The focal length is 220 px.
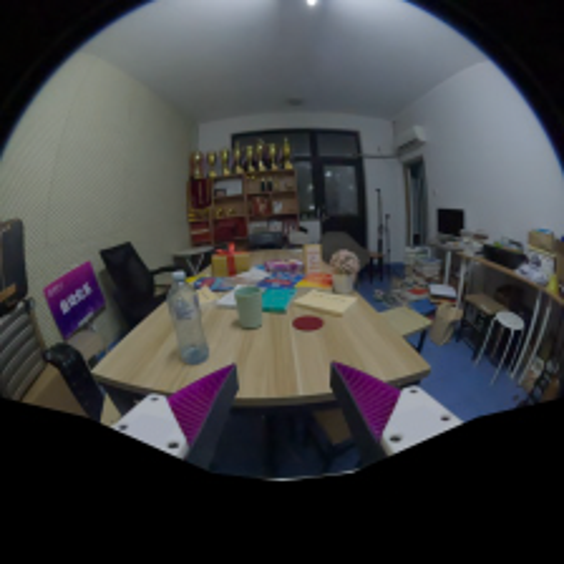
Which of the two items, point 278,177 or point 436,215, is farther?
point 278,177

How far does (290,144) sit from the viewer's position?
3.440m

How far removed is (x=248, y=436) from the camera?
0.913m

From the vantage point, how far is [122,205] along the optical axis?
170.6 cm

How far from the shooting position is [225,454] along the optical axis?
31.00 inches

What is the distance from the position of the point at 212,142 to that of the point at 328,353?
4250 mm

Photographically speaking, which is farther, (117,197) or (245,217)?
(245,217)

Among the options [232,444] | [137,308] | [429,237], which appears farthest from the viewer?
[429,237]

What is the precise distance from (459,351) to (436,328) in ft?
1.074

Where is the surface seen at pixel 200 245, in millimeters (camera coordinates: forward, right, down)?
(3664, -1470, -623)

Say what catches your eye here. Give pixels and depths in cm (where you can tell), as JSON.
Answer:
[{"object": "stool", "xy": [509, 321]}, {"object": "white chair", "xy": [152, 421], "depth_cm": 6.8}, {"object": "yellow sheet", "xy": [326, 303], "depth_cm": 75.1}, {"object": "long wooden table", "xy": [273, 353], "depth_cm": 50.4}, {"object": "clear plastic bottle", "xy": [187, 321]}, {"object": "greenish cup", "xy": [248, 310], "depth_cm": 60.7}]

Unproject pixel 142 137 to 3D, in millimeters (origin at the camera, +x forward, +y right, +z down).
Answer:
(1744, -1679, -1708)

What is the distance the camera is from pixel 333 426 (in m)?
0.602

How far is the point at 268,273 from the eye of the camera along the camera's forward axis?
1.179 meters

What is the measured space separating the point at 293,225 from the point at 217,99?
2.572m

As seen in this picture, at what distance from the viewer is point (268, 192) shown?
136.33 inches

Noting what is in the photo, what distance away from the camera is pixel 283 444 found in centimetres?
86.7

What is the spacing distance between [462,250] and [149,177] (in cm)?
366.2
